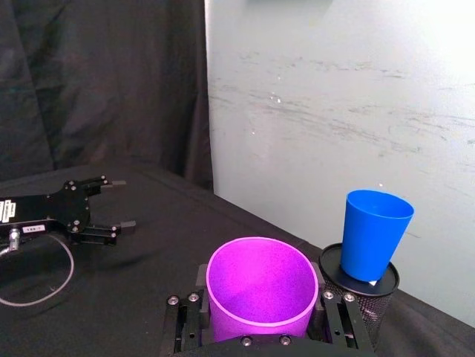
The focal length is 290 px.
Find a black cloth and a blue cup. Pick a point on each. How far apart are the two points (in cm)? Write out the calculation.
Black cloth: pixel (107, 314), depth ≈ 35.8 cm
Blue cup: pixel (368, 224), depth ≈ 27.3 cm
Offset across the image ≈ 30.8 cm
Depth offset = 35.8 - 27.3 = 8.5 cm
Straight-line distance = sqrt(offset across the image^2 + depth offset^2) = sqrt(30.8^2 + 8.5^2) = 32.0 cm
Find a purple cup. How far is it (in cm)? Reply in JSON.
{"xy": [261, 282], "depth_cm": 16.6}
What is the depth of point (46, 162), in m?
0.716
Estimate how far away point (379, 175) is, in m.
0.671
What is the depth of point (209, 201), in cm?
63.9
